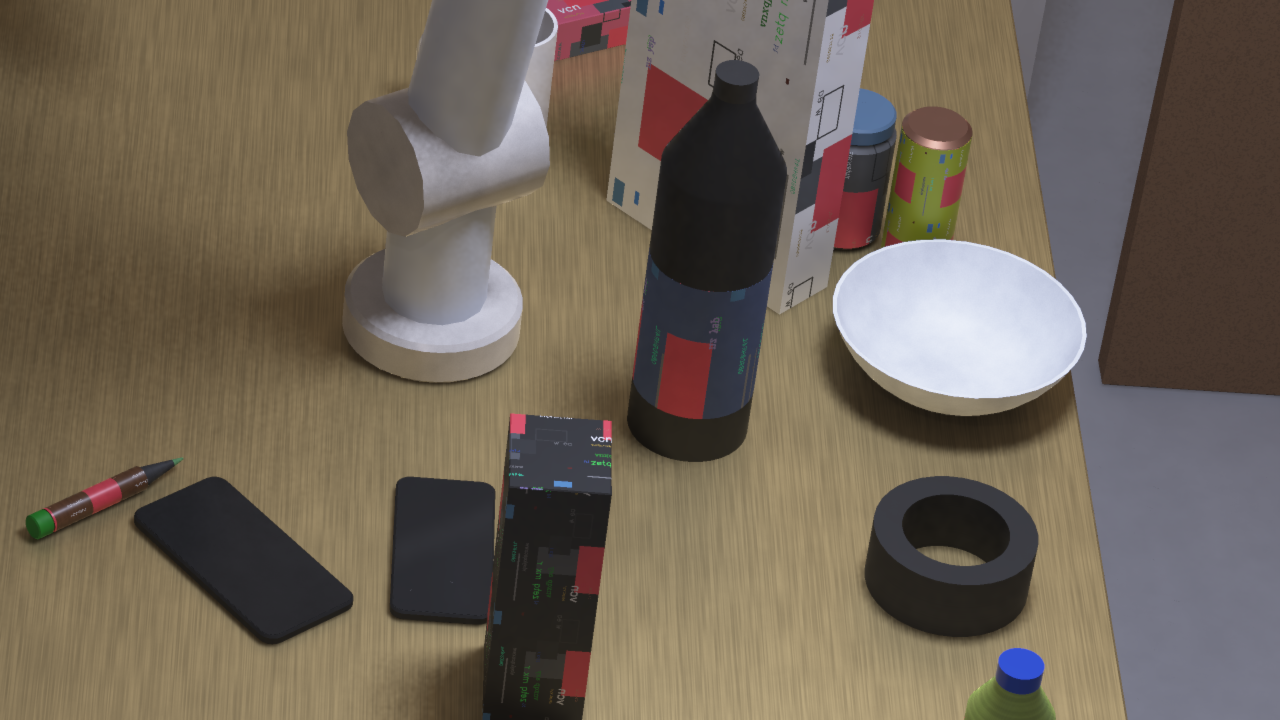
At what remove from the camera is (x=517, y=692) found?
307.1 centimetres

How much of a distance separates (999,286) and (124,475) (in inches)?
27.18

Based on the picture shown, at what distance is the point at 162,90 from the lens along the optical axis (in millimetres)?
3609

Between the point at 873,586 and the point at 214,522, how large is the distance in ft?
1.51

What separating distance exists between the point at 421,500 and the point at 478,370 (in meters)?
0.15

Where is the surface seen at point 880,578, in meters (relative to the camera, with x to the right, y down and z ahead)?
(0.167, 0.152, 3.209)

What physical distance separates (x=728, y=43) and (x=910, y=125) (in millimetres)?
160

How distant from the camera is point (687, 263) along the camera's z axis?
3.22 metres

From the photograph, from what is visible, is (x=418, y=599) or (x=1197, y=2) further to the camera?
(x=1197, y=2)

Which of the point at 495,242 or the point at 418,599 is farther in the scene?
the point at 495,242

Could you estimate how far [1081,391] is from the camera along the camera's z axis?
4878 millimetres

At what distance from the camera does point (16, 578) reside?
3149 mm

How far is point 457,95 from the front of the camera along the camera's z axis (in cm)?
321.5

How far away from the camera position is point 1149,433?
4.83 m

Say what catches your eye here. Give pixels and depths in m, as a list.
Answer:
- can [927,176]: 3.447 m
- phone [442,550]: 3.205 m

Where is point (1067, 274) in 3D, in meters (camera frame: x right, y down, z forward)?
(0.465, -0.093, 5.036)

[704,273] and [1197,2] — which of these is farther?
[1197,2]

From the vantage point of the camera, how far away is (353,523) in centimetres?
323.0
